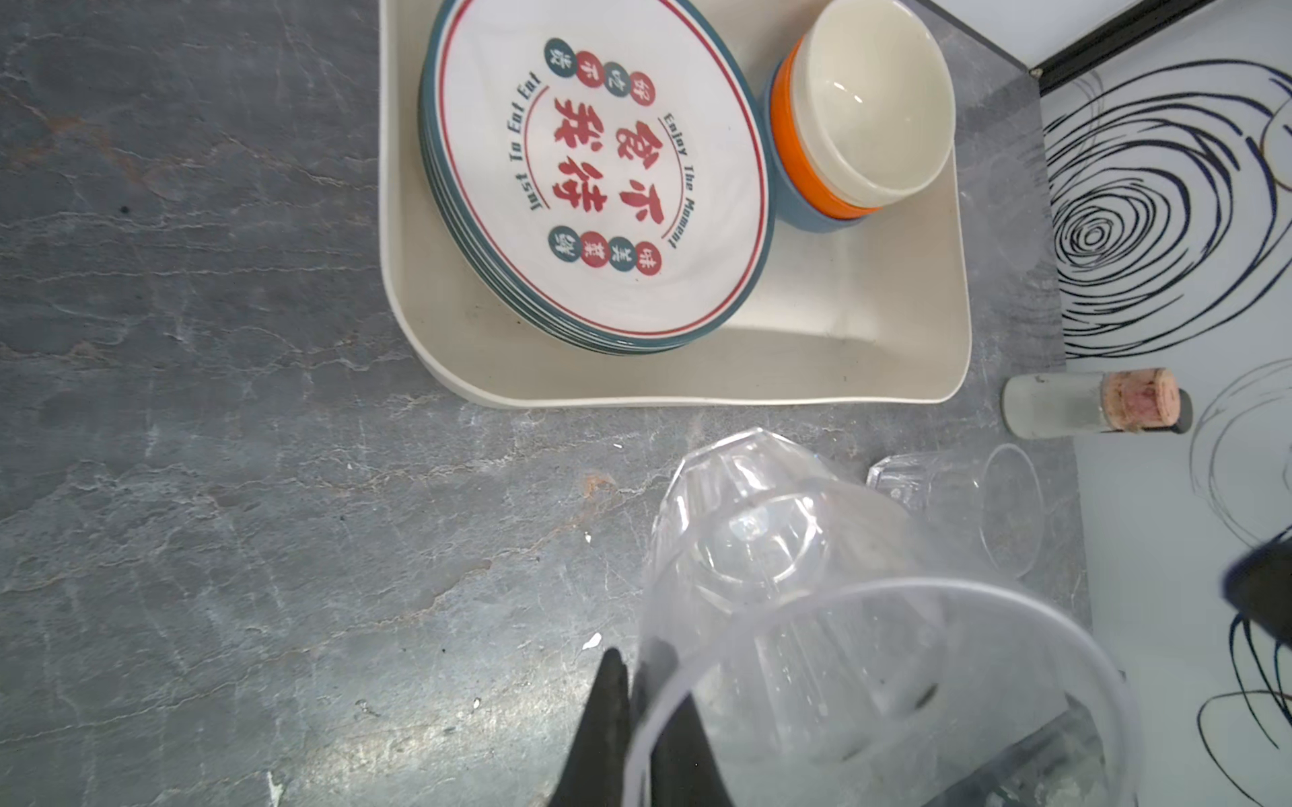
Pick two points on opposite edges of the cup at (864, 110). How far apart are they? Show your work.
True span ~ 12.4 cm
Opposite edges: (768, 122), (954, 100)
Apparent span = sqrt((954 - 768)**2 + (122 - 100)**2) = 187 px
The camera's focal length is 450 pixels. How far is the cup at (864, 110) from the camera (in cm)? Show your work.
Depth = focal length * true span / apparent span = 450 * 12.4 / 187 = 29.8 cm
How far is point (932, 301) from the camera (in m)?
0.34
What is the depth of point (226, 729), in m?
0.18
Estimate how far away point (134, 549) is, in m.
0.18
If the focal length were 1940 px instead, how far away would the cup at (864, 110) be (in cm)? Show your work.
Depth = focal length * true span / apparent span = 1940 * 12.4 / 187 = 128.6 cm
